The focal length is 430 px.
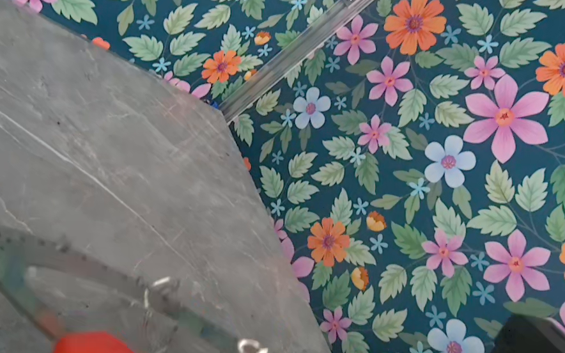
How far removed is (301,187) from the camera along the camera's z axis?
0.91 meters

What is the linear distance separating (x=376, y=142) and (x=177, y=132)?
38.1 cm

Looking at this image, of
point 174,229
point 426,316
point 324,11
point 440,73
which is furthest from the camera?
point 324,11

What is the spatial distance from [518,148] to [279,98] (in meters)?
0.49

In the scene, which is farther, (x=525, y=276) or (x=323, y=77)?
(x=323, y=77)

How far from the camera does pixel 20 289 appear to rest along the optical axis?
342mm

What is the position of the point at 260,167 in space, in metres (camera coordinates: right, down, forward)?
(-0.049, -0.020, 0.961)

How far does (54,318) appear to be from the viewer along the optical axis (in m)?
0.35

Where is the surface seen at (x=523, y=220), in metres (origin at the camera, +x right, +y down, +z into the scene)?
(0.395, 0.066, 0.702)

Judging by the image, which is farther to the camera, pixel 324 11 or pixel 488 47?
pixel 324 11

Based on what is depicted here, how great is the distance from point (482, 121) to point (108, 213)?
62.6 cm

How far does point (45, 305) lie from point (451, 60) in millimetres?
739

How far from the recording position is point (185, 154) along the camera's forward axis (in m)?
0.71

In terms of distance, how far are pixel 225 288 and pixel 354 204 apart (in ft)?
1.13

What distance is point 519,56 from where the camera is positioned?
74.0 centimetres

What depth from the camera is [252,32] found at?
0.86 metres

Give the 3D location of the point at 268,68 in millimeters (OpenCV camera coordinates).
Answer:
(-33, -231, 964)

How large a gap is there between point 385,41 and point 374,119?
155mm

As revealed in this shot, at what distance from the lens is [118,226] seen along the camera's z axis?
495 millimetres

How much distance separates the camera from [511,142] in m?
0.73

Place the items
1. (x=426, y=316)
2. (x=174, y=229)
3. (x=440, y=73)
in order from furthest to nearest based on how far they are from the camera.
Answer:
(x=440, y=73)
(x=426, y=316)
(x=174, y=229)

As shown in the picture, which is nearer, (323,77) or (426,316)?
(426,316)

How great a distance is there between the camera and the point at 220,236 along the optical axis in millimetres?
661
